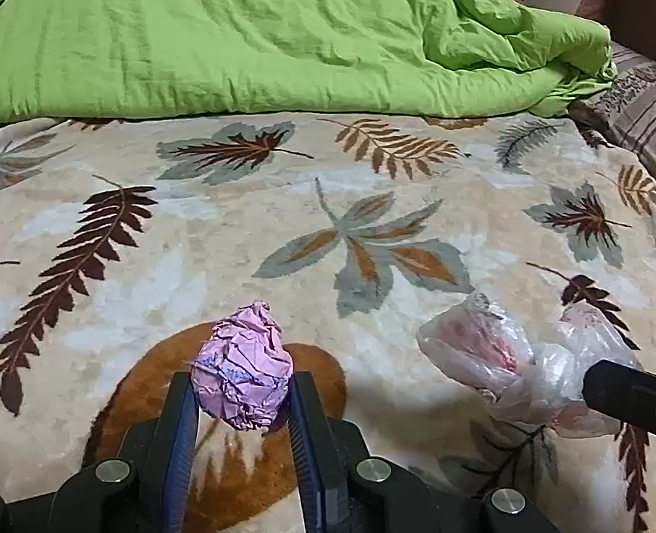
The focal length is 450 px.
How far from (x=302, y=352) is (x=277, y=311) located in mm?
37

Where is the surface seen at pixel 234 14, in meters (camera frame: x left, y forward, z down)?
(0.112, 0.522, -0.340)

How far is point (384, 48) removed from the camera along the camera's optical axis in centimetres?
60.5

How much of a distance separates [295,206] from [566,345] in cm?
25.0

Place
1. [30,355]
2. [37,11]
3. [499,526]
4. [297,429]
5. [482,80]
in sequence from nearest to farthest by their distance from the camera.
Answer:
[499,526] → [297,429] → [30,355] → [37,11] → [482,80]

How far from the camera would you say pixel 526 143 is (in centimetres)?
54.6

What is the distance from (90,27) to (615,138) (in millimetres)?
771

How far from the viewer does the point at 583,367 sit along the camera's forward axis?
14.5cm

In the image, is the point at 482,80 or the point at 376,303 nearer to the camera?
the point at 376,303

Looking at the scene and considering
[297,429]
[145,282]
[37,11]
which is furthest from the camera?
[37,11]

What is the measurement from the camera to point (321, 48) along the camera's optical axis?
550 mm

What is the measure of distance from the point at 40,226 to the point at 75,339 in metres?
0.125

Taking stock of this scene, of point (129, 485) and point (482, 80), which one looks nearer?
point (129, 485)

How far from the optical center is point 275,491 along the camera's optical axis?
6.88 inches

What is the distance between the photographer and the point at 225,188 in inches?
14.43

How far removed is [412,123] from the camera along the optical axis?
52.9cm

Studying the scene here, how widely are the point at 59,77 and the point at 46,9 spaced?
0.112 metres

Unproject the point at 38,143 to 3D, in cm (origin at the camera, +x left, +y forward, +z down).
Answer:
(30.9, 39.8, -13.8)

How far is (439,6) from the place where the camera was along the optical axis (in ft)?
2.052

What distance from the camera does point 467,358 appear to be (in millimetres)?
156

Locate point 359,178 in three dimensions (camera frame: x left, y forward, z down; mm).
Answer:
(-30, 404, -80)

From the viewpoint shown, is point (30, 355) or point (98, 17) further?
point (98, 17)

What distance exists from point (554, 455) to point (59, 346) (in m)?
0.279
